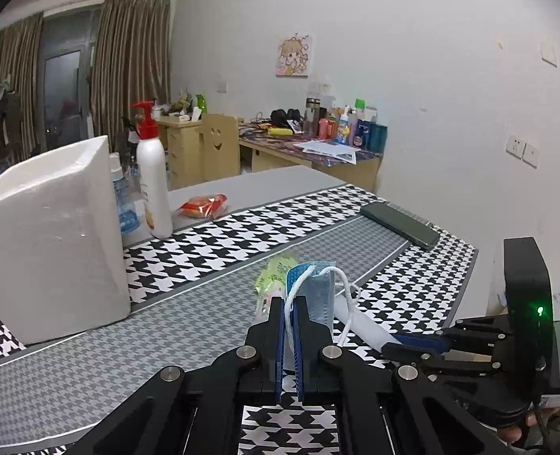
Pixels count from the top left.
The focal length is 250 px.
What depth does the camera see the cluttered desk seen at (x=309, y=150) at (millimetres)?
938 millimeters
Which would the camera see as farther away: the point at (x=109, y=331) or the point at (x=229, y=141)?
The point at (x=229, y=141)
